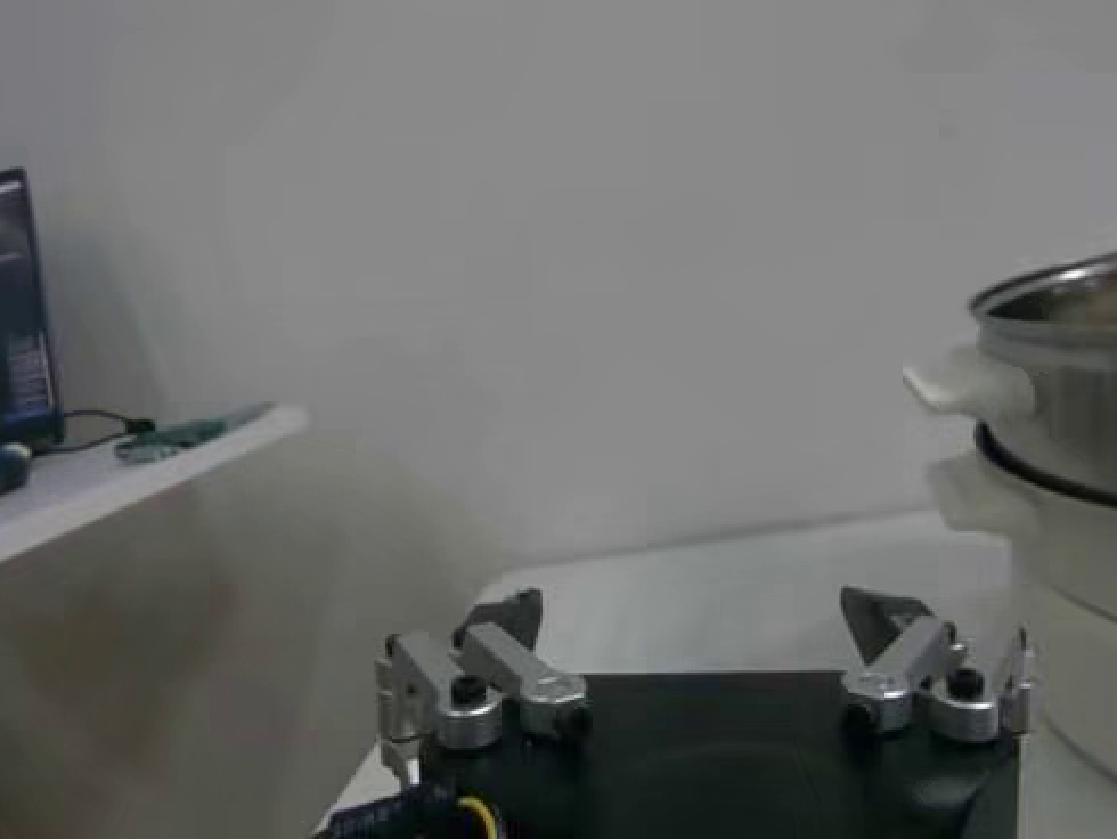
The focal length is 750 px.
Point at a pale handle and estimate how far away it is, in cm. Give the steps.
Pixel: (974, 386)
Edges: (906, 383), (1031, 383)
Size in the image = 1031 − 906 = 125 px
Physical size ≈ 6.0 cm
Distance = focal length × physical size ÷ size in the image = 750 × 6.0 ÷ 125 = 36.0 cm
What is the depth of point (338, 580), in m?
0.802
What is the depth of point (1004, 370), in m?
0.336
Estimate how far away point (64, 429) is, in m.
0.693
